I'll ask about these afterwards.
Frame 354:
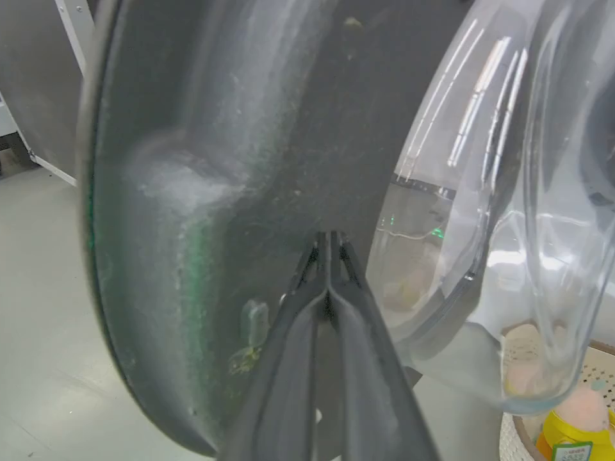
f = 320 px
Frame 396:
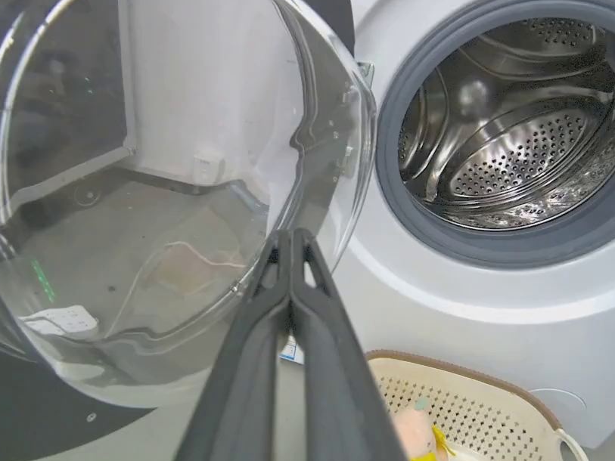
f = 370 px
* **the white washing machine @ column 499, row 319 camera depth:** 52 cm.
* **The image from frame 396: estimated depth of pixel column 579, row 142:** 69 cm.
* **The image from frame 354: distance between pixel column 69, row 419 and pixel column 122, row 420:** 11 cm.
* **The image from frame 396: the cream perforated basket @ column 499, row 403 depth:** 55 cm.
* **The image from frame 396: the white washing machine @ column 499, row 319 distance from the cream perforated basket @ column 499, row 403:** 13 cm.
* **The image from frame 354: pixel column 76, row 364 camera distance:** 72 cm.
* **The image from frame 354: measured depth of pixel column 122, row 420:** 61 cm.
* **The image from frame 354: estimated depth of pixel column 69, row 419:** 62 cm.
